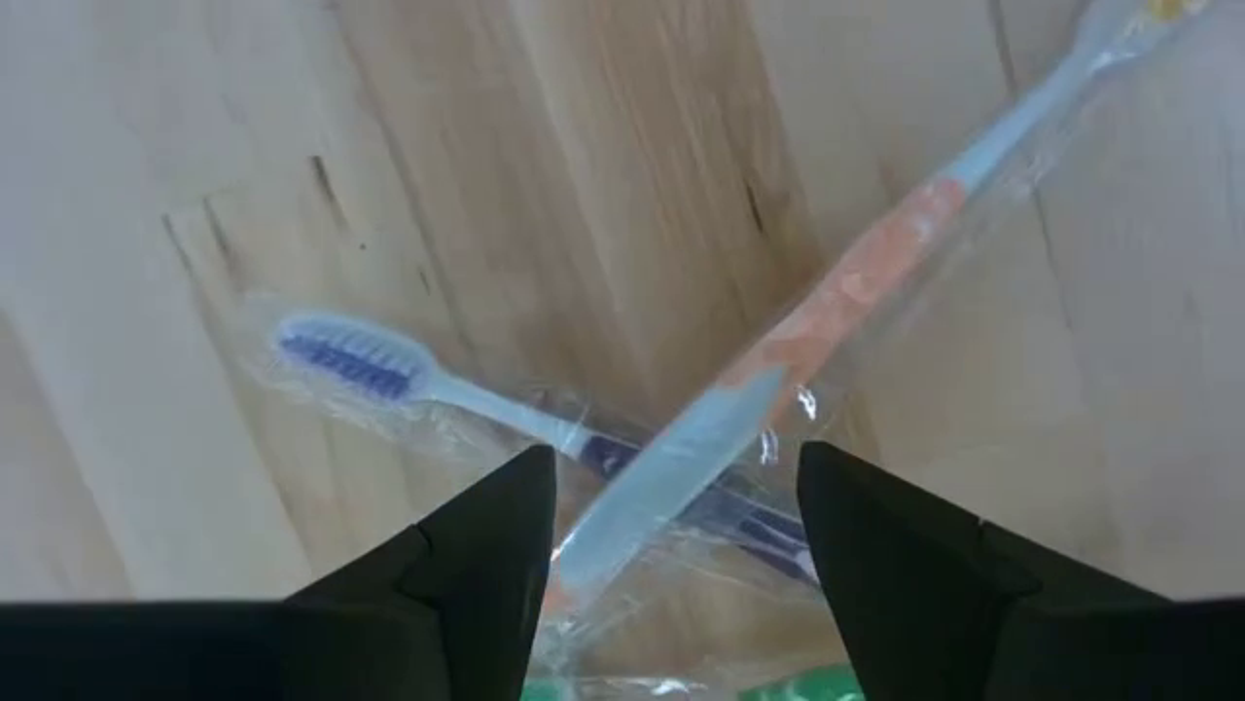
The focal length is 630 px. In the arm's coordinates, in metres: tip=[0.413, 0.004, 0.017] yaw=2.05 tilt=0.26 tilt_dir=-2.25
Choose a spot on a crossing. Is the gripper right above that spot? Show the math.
Crossing: pixel (670, 458)
Going straight down, the gripper lands at: (686, 447)
Offset right in the image ≈ -0.004 m
Offset up in the image ≈ -0.003 m
Image right, in the arm's axes = (cos(yaw), sin(yaw)) = (cos(2.05), sin(2.05)) = (-0.461, 0.887)
Image up, in the arm's axes = (-sin(yaw), cos(yaw)) = (-0.887, -0.461)
Move = offset right · image right + offset up · image up = -0.004 · (-0.461, 0.887) + (-0.003) · (-0.887, -0.461) = (0.005, -0.002) m
Goal = tip + move = (0.413, 0.004) + (0.005, -0.002) = (0.418, 0.002) m
Length of the move = √(0.005² + (-0.002)²) = 0.005 m
Lined up (within 0.02 m)? 0.005 < 0.02, so yes
